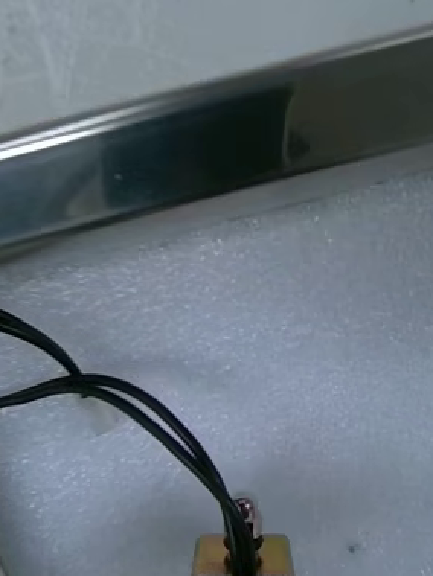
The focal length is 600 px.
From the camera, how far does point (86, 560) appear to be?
112 millimetres

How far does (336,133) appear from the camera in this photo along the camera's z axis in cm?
7.2

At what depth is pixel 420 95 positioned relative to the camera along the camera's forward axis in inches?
2.79

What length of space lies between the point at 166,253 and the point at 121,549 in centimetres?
5.8

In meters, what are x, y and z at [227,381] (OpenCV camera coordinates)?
(0.002, 0.017, 0.105)

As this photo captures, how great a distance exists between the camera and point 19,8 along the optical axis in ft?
0.301

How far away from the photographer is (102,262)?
0.100 meters

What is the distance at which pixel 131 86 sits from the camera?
0.310ft

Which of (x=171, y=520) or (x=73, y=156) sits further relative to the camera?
(x=171, y=520)

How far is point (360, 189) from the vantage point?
0.098m

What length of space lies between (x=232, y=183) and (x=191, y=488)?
0.062m

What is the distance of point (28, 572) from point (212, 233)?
0.074 m

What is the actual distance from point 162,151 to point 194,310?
3.6 centimetres

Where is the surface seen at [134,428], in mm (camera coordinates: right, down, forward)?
(-15, 25, 106)

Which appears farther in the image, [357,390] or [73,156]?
[357,390]

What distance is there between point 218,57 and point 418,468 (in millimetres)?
81

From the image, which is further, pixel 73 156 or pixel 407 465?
pixel 407 465

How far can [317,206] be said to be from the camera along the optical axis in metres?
0.099

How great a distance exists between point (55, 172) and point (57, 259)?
0.098 feet

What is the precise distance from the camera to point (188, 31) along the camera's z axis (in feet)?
0.306

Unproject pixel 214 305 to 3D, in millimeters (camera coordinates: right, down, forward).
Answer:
(0, 3, 102)
